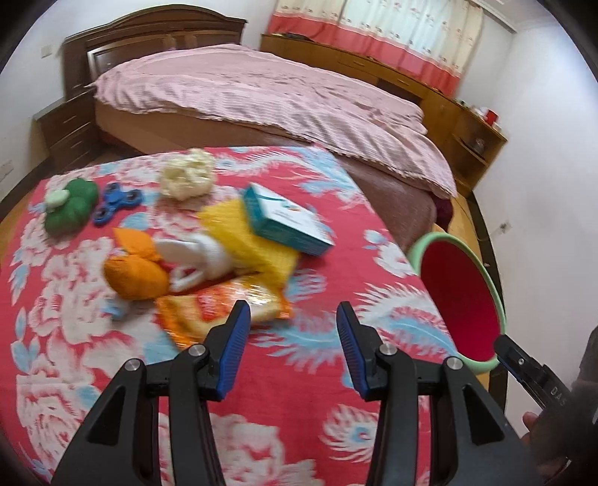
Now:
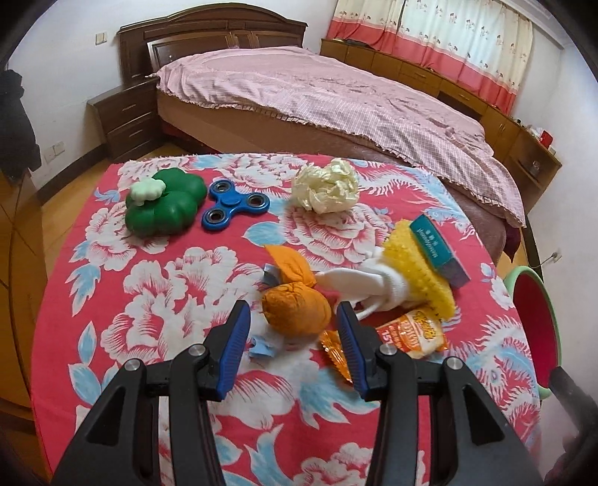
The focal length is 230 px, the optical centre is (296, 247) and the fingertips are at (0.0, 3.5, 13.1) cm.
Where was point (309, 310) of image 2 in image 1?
[134, 276]
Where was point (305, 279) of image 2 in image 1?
[142, 252]
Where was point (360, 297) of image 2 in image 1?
[185, 265]
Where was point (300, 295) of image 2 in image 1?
[127, 263]
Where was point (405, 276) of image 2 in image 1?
[220, 241]
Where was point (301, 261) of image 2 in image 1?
[145, 238]
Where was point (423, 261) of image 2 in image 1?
[240, 227]
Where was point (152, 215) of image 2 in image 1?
[58, 219]
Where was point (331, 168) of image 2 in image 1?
[184, 158]
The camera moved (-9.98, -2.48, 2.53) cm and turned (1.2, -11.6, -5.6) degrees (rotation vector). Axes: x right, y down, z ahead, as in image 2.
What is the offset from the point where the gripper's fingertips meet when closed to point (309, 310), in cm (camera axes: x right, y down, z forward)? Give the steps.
Same point in image 1: (134, 276)
Lens distortion: too large to triangulate
Depth by eye ≈ 13.5 cm
Right of the camera = (x - centre x) · depth / focal length = (309 - 296) · 13.5 / 230 = 0.8 cm
Down from the camera = (y - centre y) · depth / focal length = (310 - 247) · 13.5 / 230 = 3.7 cm
From the fingertips = (right, down, depth) - fingertips = (0.8, 3.7, 13.5) - (0.0, 3.5, 13.1) = (0.8, 0.2, 0.4) cm
If I closed now, would that point be between the fingertips? yes
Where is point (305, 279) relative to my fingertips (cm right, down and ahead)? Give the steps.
Same point in image 1: (142, 252)
Lens distortion: too large to triangulate
Depth by eye ≈ 15.4 cm
Right of the camera = (x - centre x) · depth / focal length = (305 - 296) · 15.4 / 230 = 0.6 cm
Down from the camera = (y - centre y) · depth / focal length = (279 - 247) · 15.4 / 230 = 2.1 cm
From the fingertips = (right, down, depth) - fingertips = (0.6, 2.1, 15.4) - (0.0, 3.5, 13.1) = (0.6, -1.4, 2.3) cm
If I closed now, would that point be between the fingertips? no
